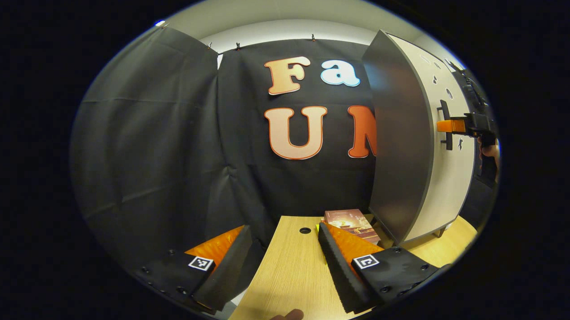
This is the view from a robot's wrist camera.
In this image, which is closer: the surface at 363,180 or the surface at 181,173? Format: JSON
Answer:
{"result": "surface at 181,173"}
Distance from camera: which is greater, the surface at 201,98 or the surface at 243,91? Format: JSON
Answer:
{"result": "surface at 243,91"}
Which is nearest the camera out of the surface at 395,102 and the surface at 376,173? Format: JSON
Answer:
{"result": "surface at 395,102"}
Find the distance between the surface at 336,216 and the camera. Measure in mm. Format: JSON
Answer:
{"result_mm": 560}
